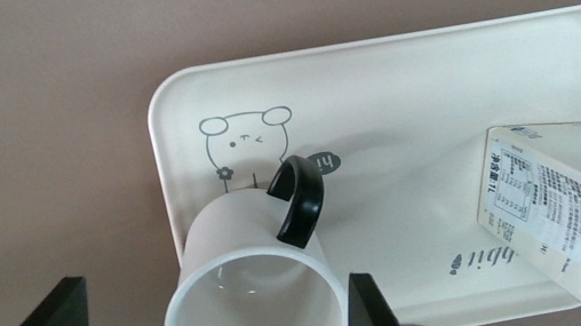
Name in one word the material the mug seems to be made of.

Ceramic

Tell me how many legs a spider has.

A spider has eight legs.

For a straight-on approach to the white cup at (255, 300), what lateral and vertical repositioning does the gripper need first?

right 1.5 centimeters; down 7.7 centimeters

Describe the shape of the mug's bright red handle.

The mug's handle is black, not bright red, and it is curved.

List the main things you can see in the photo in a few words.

Mug, tray, small carton, gripper tips

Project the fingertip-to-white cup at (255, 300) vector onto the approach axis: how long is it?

approx. 13.6 centimeters

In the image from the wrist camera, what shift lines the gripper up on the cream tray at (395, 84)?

right 10.5 centimeters; up 7.2 centimeters

